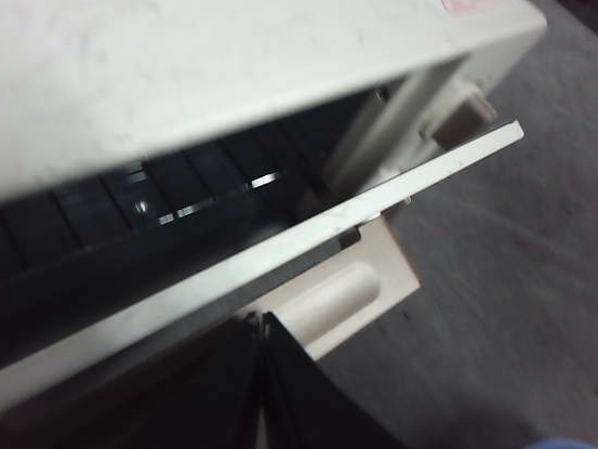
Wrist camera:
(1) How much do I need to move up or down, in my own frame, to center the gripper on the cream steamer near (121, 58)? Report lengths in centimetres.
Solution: up by 6.3 cm
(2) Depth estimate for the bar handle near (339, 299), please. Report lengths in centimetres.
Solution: 18.7 cm
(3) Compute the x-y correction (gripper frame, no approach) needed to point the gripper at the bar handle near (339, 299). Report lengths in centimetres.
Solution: right by 2.9 cm, down by 2.6 cm
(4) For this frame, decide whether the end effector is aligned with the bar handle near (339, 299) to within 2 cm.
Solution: no
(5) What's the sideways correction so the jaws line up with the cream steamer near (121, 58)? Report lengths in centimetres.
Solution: left by 3.5 cm
